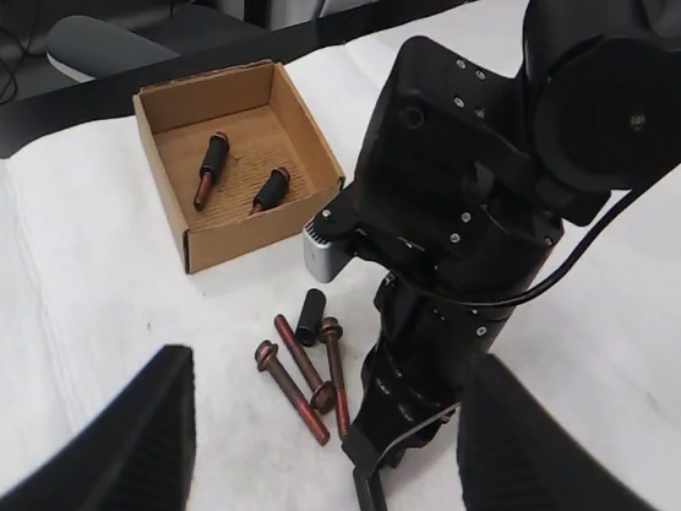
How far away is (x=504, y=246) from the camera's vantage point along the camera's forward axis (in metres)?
0.26

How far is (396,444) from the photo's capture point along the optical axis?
33.1 cm

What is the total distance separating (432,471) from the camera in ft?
1.24

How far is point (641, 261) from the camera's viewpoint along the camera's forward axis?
510mm

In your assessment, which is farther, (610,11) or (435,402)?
(435,402)

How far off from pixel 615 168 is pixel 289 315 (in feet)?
0.83

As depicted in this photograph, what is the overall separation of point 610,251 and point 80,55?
1.748ft

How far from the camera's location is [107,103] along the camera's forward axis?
54.9 centimetres

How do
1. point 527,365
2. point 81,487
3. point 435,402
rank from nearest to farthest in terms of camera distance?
point 81,487 < point 435,402 < point 527,365

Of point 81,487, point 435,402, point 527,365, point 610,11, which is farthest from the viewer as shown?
point 527,365

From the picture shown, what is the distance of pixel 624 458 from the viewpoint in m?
0.40

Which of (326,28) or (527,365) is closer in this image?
(527,365)

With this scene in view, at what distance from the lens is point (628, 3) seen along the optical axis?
22.0cm

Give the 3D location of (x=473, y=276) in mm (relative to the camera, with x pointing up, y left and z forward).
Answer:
(-9, -59, 272)

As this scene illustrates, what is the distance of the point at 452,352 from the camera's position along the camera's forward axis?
0.30 metres

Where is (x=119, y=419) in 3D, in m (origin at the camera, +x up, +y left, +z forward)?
(-0.024, 0.033, 0.091)

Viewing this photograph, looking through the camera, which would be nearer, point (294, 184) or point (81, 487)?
point (81, 487)

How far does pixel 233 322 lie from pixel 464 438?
0.32 m

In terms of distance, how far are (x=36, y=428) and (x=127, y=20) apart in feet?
5.07

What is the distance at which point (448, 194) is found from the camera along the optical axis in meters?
0.25

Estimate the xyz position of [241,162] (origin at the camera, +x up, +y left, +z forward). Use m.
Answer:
(0.081, 0.086, 0.523)

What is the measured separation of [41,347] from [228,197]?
0.583 feet

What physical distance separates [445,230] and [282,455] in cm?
18.7
